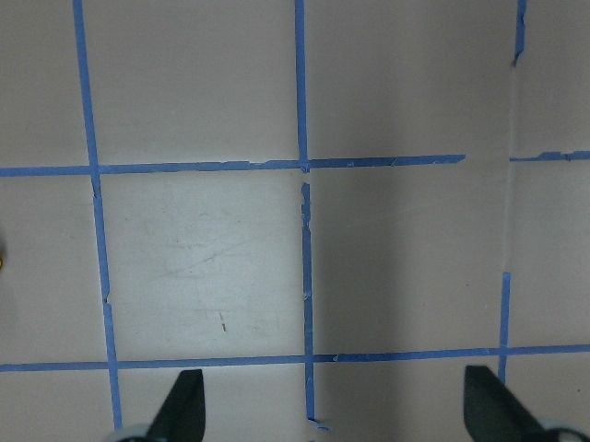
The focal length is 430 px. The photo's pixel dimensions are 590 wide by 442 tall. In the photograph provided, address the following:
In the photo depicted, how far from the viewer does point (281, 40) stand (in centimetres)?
47.0

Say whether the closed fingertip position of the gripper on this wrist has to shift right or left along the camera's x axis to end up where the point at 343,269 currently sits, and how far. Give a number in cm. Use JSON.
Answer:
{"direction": "right", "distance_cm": 4.2}

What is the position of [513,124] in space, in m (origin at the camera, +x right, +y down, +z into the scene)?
(0.247, -0.112, 0.488)

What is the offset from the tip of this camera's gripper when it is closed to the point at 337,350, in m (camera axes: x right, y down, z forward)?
(0.037, 0.100, 0.367)

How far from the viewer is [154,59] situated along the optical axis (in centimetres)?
47.1

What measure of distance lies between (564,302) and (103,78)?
60.2cm

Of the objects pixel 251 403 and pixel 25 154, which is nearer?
pixel 25 154

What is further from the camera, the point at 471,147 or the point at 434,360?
the point at 434,360

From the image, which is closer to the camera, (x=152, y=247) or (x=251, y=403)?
(x=152, y=247)

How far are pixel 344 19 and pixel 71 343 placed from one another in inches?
19.51

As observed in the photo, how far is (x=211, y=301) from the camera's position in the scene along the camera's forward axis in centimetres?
51.5

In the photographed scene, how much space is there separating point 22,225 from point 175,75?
250 millimetres

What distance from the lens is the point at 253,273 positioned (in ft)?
1.675

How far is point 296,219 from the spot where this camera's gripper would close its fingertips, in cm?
34.7

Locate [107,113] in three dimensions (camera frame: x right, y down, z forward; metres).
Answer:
(-0.213, -0.123, 0.479)

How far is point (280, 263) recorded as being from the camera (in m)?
0.509

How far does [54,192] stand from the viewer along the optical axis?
492 millimetres

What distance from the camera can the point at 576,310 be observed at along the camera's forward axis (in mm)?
524

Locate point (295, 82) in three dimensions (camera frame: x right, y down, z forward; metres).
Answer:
(-0.002, -0.157, 0.477)

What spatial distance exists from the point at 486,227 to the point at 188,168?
355 mm

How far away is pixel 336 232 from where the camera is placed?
504 millimetres

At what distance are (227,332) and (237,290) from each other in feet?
0.181

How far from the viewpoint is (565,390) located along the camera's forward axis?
540mm

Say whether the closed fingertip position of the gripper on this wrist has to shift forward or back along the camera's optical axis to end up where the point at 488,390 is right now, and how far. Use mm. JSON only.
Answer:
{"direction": "back", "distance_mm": 34}
